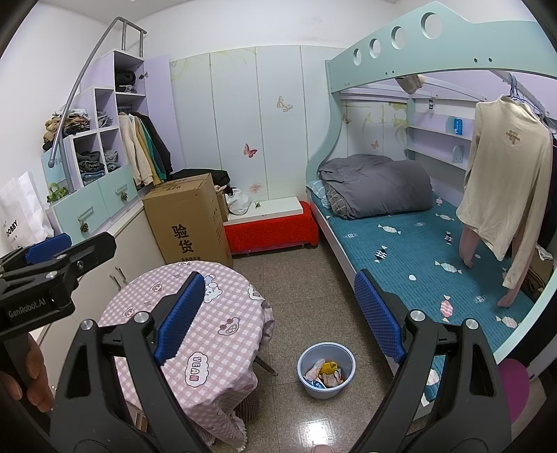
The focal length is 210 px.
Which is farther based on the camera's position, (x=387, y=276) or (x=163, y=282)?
(x=387, y=276)

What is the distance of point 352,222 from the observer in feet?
4.701

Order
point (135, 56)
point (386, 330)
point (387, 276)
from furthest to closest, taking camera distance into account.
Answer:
point (135, 56) → point (387, 276) → point (386, 330)

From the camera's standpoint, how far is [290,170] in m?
1.963

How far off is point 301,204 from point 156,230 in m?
1.247

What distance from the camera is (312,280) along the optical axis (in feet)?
5.122

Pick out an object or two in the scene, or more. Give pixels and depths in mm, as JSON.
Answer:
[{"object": "pale blue trash bin", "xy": [324, 392], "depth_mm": 632}, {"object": "round table", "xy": [216, 335], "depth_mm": 461}]

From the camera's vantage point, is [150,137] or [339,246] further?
[150,137]

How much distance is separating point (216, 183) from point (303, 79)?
3.843ft

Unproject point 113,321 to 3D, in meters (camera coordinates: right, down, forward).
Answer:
(-0.537, 0.343, 0.472)

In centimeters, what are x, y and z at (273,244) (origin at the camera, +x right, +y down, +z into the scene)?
(-6.2, 25.4, 183.9)

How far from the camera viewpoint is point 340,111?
1745mm

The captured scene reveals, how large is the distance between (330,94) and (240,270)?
1.726 m

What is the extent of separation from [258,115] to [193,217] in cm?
103.8

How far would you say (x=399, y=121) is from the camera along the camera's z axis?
5.964 feet

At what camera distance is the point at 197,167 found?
6.030ft

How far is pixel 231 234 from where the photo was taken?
174.9cm

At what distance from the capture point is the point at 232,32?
135.2 cm
